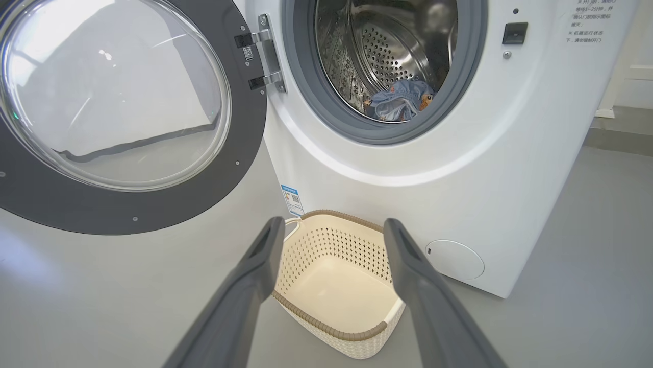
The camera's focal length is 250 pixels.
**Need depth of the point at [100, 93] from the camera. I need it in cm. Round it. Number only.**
32

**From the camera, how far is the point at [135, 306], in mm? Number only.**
588

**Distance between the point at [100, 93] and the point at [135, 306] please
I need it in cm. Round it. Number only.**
52

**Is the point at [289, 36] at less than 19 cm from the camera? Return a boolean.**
False

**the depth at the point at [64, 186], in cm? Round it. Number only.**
34

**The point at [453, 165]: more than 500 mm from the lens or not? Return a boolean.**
False

